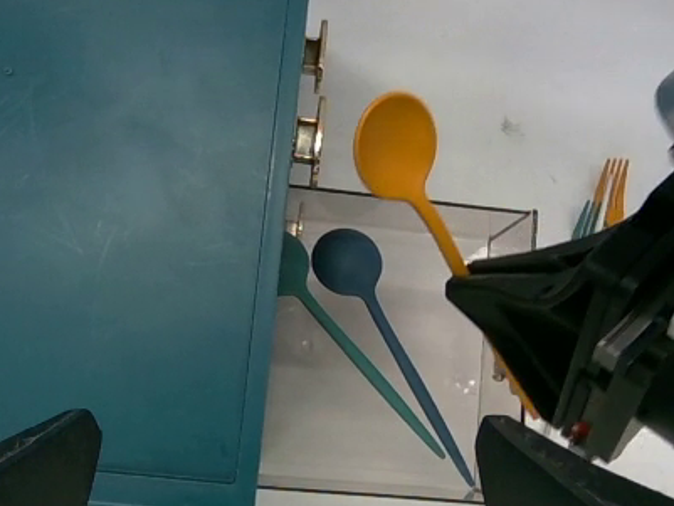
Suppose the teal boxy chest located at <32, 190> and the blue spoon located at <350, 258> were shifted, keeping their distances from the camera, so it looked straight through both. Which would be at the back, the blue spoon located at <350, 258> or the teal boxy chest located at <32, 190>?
the blue spoon
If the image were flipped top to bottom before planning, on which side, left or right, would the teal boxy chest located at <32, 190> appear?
left
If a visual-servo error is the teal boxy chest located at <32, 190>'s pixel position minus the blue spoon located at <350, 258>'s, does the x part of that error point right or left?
left
